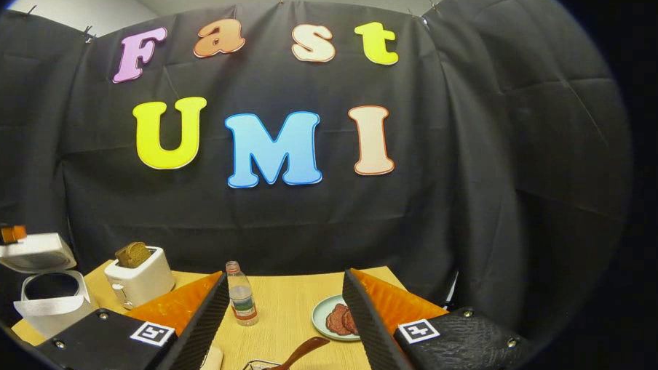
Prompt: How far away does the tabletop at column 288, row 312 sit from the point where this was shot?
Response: 21.0 in

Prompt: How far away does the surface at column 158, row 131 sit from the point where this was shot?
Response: 28.7 in

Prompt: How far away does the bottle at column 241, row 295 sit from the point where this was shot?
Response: 17.3 in

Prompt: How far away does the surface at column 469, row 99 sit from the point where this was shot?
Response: 34.1 in

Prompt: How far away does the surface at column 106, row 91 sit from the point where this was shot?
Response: 22.8 in

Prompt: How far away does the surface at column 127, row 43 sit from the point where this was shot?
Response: 22.5 in

